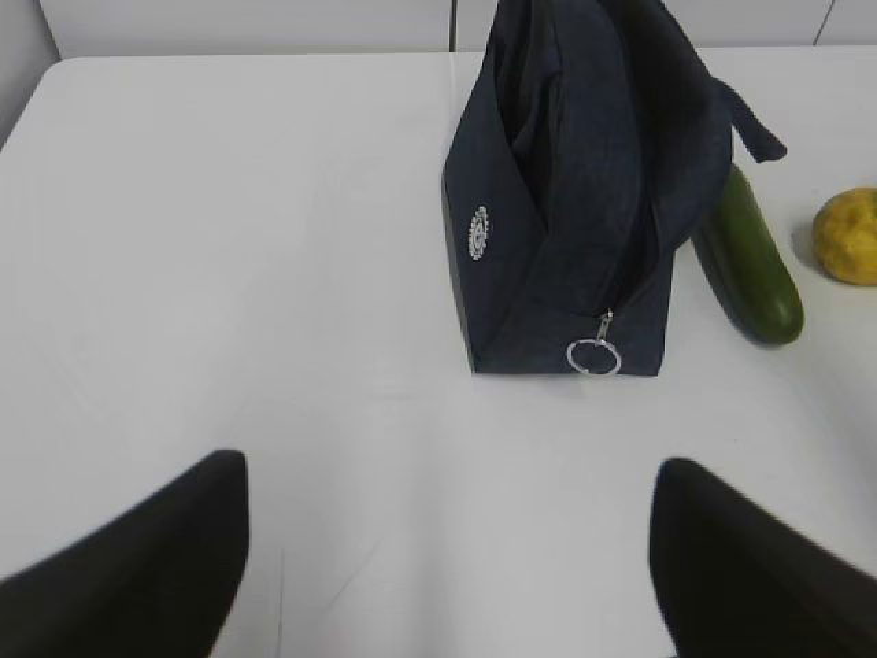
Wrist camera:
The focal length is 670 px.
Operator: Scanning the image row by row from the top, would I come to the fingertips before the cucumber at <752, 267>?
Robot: no
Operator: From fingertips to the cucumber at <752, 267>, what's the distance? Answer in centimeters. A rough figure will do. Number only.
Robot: 29
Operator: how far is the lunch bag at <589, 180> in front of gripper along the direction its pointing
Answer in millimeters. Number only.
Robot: 164
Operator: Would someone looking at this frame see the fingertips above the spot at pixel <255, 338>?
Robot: no
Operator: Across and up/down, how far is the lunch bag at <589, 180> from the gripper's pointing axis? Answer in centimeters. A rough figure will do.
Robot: right: 6 and up: 3
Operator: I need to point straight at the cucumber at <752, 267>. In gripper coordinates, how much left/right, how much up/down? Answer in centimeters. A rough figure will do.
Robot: right: 16 and down: 3
